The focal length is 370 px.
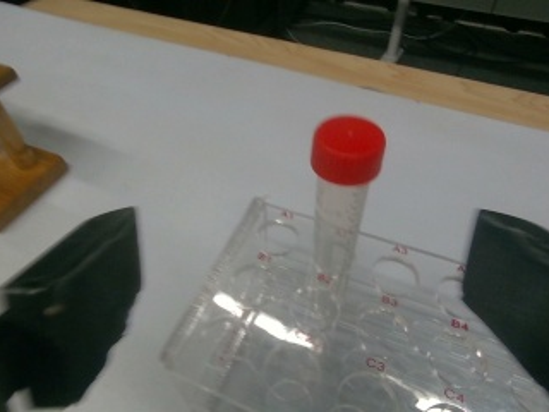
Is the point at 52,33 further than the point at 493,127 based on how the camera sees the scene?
Yes

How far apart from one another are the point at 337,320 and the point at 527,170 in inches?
9.11

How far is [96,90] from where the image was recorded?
14.20 inches

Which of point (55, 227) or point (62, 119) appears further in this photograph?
point (62, 119)

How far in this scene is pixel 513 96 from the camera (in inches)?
14.99

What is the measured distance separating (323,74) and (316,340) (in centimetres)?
34.7

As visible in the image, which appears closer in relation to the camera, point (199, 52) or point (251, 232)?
point (251, 232)

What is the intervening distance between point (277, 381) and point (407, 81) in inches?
14.57

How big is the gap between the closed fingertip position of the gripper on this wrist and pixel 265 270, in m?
0.038

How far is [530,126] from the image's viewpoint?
0.349 metres

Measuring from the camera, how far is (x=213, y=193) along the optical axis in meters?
0.268

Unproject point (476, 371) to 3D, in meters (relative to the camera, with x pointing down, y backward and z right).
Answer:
(0.054, -0.122, 0.065)

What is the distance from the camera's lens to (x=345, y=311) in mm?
135

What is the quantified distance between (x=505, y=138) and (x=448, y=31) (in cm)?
175.7

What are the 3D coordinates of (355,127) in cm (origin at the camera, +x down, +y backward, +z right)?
(-2.3, -10.9, 2.4)

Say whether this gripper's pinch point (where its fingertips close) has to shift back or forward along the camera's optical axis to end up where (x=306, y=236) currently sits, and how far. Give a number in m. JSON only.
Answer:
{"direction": "forward", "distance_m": 0.041}

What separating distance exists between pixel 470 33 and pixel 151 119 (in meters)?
1.932

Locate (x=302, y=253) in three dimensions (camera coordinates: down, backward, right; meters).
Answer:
(0.019, -0.149, 0.011)

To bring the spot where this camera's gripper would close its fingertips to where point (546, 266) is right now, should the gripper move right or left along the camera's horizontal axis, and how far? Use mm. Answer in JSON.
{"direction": "right", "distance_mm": 43}

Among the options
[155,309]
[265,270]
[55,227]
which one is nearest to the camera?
[265,270]

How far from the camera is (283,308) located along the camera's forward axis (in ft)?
0.444

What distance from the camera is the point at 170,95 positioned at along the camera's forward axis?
1.158ft

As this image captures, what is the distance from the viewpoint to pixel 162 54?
16.05 inches

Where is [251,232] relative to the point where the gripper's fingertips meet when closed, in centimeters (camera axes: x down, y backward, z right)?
(0.5, -4.3, -1.5)

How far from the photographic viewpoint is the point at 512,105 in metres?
0.370

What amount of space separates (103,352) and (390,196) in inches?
8.98

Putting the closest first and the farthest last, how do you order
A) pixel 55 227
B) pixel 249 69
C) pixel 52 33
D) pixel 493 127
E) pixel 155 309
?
pixel 155 309
pixel 55 227
pixel 493 127
pixel 249 69
pixel 52 33
